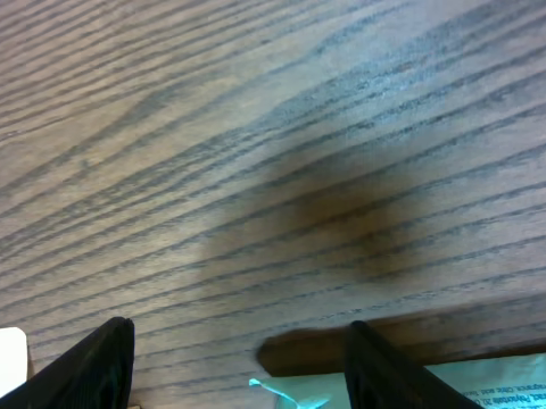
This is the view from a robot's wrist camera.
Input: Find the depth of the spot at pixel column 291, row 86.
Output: About 12.7 cm from the camera.
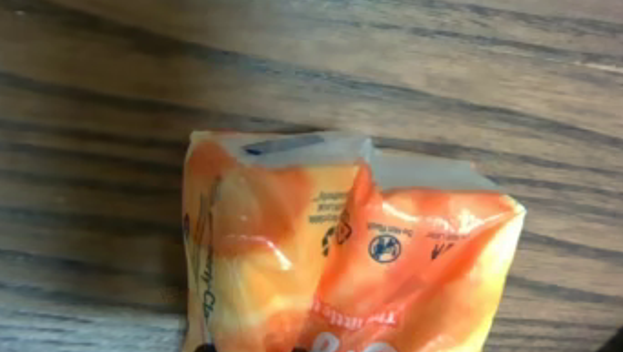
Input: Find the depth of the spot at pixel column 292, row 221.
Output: About 8.3 cm from the camera.
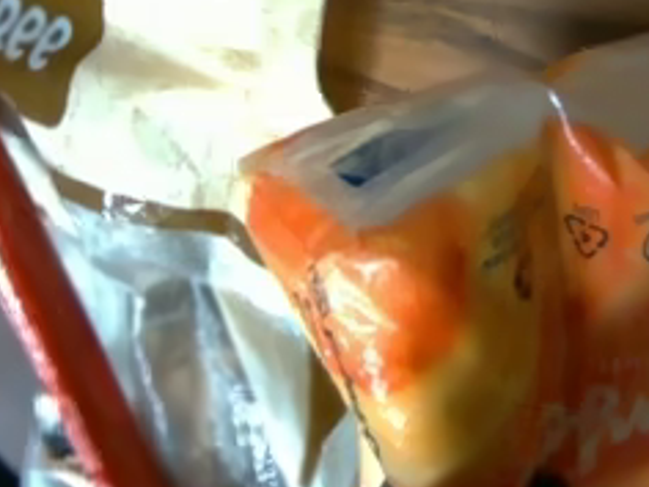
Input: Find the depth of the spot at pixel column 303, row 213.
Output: About 7.5 cm from the camera.
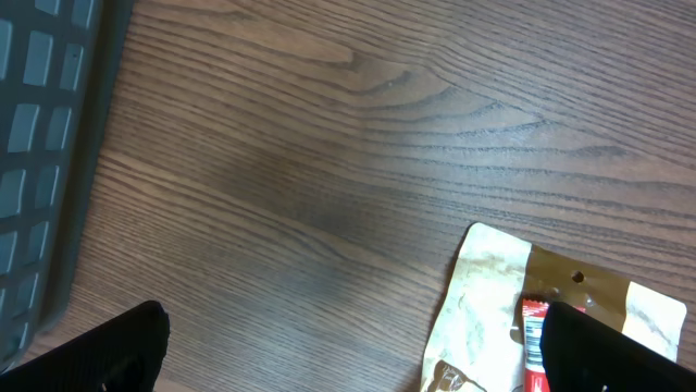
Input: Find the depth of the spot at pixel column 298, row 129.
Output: About 24.5 cm from the camera.
